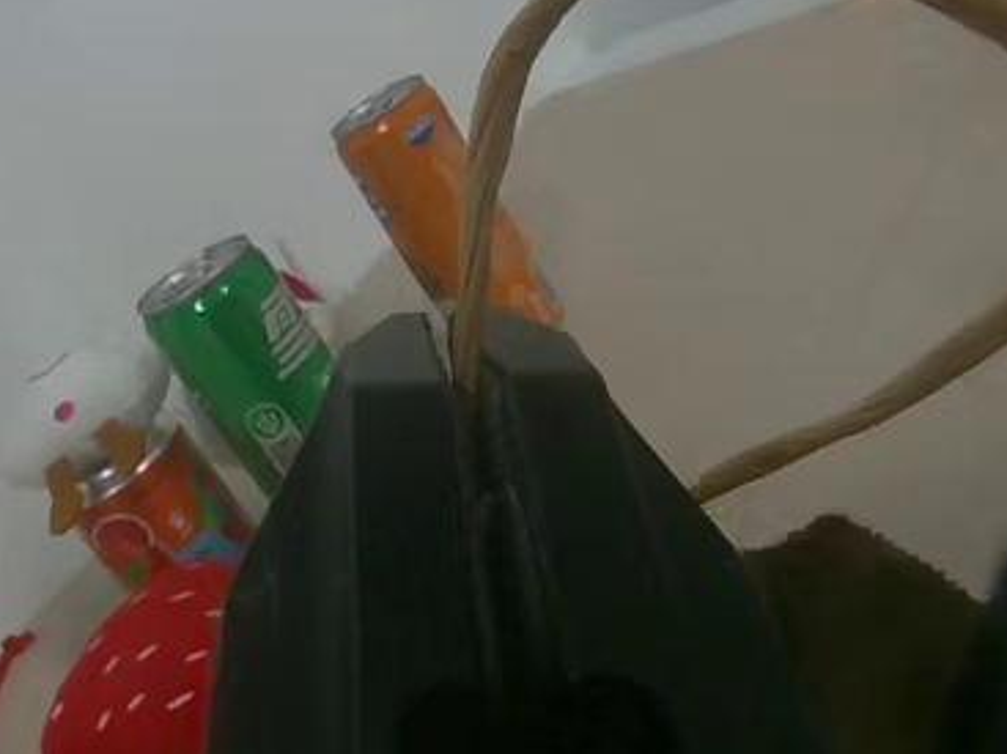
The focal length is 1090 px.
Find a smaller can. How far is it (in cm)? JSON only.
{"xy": [168, 514], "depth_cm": 45.3}
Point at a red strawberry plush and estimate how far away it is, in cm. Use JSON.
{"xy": [124, 725], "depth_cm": 37.8}
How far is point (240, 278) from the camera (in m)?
0.423
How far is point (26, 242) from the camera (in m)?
0.614
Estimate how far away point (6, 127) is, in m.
0.619
